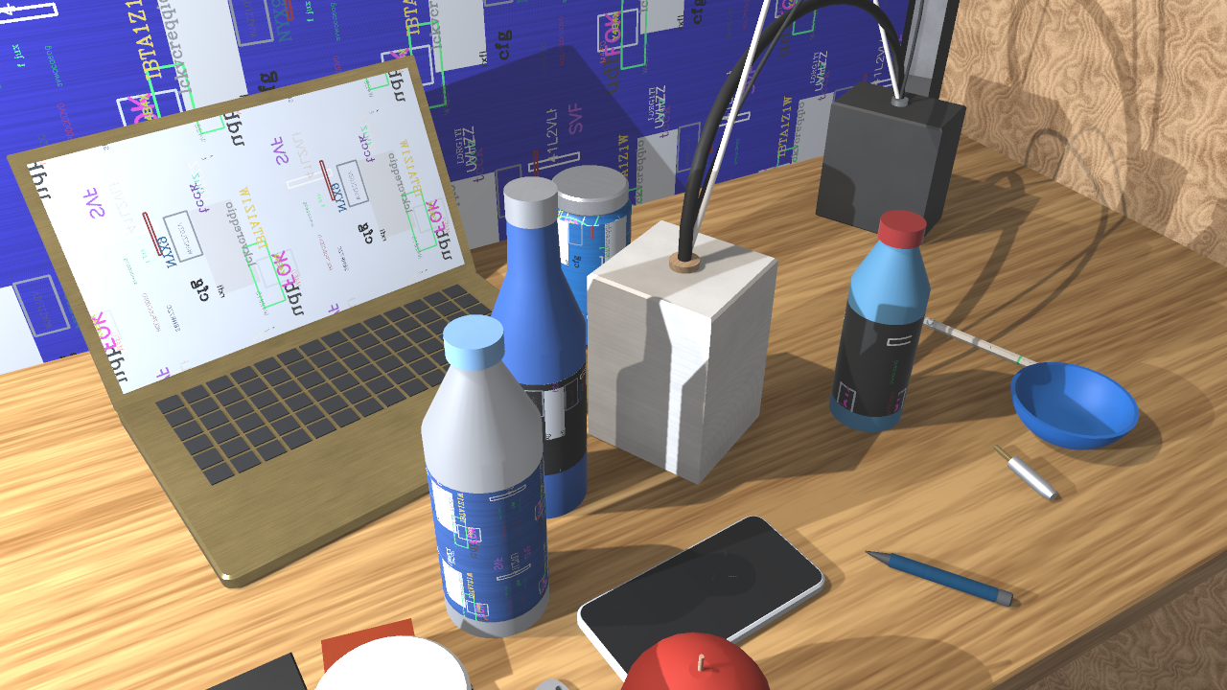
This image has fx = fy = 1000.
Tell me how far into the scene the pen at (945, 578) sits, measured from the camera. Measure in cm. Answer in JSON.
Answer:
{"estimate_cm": 62.1}
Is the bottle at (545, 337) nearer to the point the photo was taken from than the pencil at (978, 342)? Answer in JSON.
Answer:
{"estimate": true}
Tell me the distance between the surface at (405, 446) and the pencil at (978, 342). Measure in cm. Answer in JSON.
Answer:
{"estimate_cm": 47.0}
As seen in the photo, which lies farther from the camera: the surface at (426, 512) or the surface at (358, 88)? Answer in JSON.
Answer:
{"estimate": "surface at (358, 88)"}
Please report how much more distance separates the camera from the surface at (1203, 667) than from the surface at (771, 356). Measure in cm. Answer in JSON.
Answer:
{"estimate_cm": 27.2}
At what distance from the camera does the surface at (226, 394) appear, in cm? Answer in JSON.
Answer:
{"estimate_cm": 75.2}
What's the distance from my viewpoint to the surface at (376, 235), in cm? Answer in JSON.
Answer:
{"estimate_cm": 83.8}
